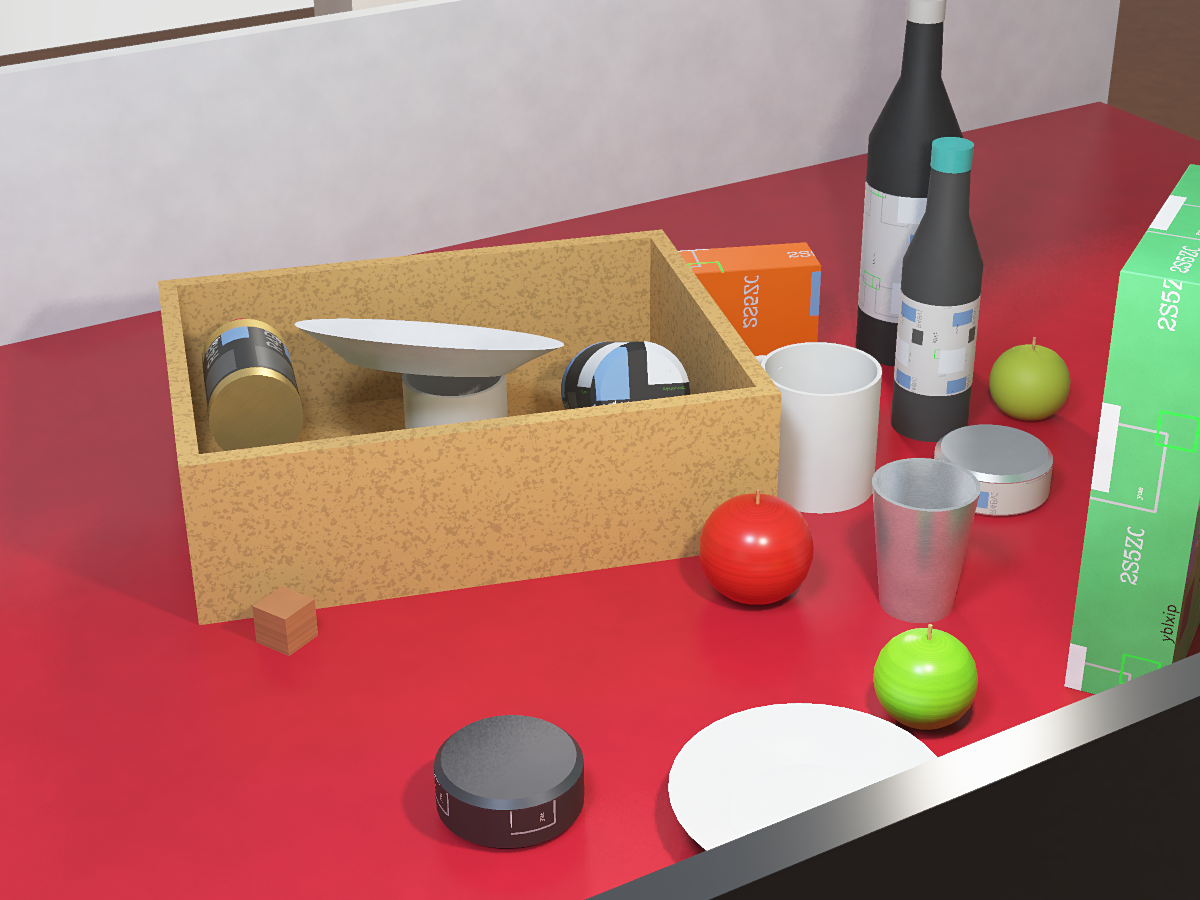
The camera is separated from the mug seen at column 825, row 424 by 1.35 m.
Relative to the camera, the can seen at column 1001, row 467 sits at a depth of 1.37 m.
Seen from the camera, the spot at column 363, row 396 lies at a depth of 1.53 m.
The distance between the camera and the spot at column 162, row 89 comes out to 1.61 m.
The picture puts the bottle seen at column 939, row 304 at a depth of 1.42 m.
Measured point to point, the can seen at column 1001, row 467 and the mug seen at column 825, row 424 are 0.13 m apart.
